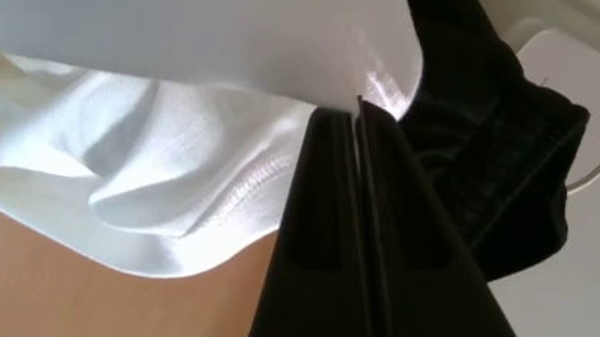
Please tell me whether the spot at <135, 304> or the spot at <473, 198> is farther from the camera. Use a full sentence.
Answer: Between the spot at <135, 304> and the spot at <473, 198>, the object deeper in the scene is the spot at <135, 304>.
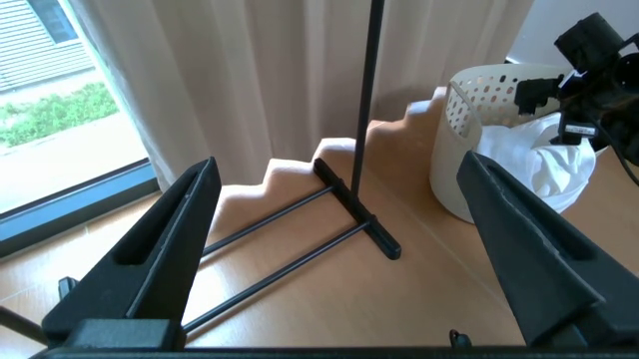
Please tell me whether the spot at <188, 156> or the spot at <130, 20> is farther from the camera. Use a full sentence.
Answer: Between the spot at <188, 156> and the spot at <130, 20>, the object deeper in the scene is the spot at <188, 156>.
